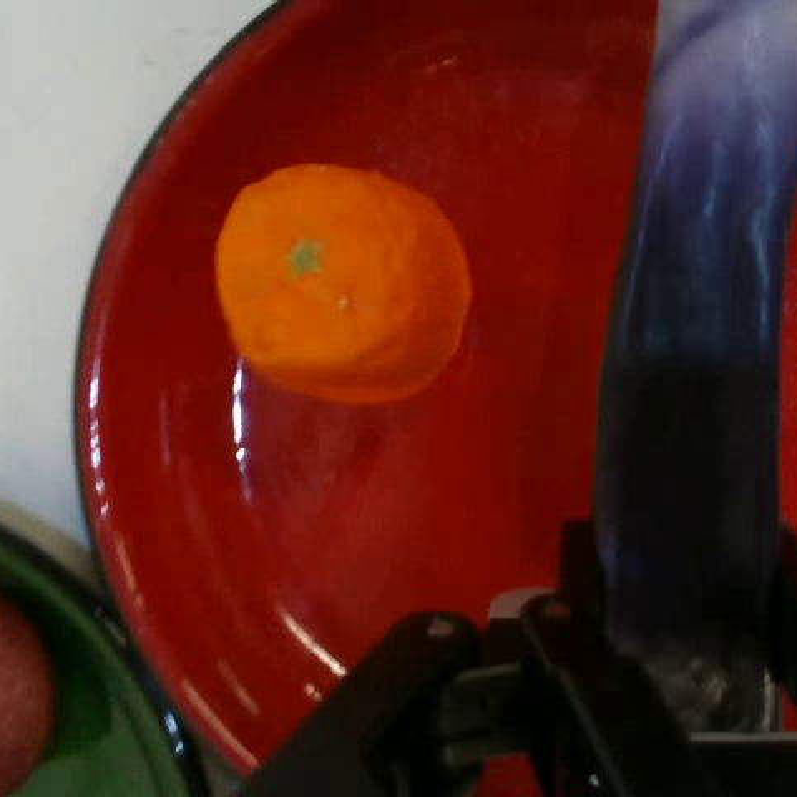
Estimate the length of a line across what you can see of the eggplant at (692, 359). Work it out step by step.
Actual span ≈ 2.7 cm
Opposite edges: (605, 353), (779, 366)
Span in pixels = √((779 − 605)² + (366 − 353)²) = 174 px
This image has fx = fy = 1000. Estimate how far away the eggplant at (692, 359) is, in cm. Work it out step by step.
Depth = focal length × actual span ÷ span in pixels = 1000 × 2.7 ÷ 174 = 15.5 cm
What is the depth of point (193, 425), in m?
0.279
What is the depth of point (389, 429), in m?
0.285
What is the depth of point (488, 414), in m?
0.282
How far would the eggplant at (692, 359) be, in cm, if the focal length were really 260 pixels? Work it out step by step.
Depth = focal length × actual span ÷ span in pixels = 260 × 2.7 ÷ 174 = 4.0 cm
